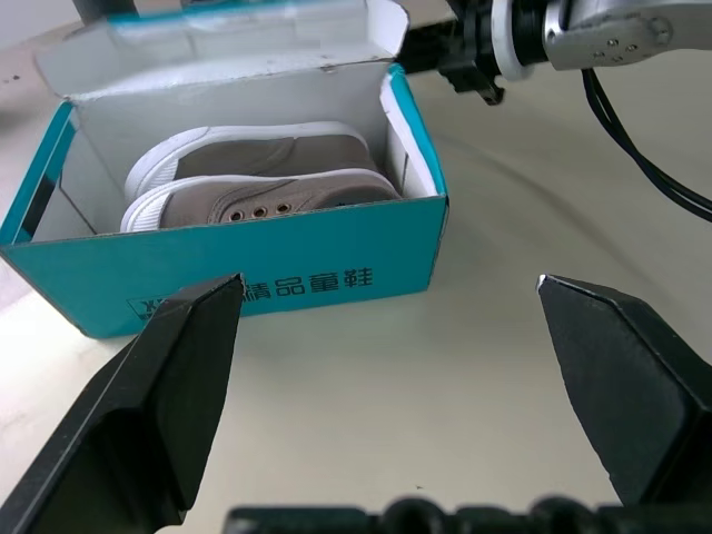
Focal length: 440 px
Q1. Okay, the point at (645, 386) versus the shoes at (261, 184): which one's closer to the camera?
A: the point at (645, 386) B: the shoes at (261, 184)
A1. A

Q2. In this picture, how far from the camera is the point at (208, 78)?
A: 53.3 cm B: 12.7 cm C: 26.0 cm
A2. C

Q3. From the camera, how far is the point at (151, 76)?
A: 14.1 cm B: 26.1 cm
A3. B

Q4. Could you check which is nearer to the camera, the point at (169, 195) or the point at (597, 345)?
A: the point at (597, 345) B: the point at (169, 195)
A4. A

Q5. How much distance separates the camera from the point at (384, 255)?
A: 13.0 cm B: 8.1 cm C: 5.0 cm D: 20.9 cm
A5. D

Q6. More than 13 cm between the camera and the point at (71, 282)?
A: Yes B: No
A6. A

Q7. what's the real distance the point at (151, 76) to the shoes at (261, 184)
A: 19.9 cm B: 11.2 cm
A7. B

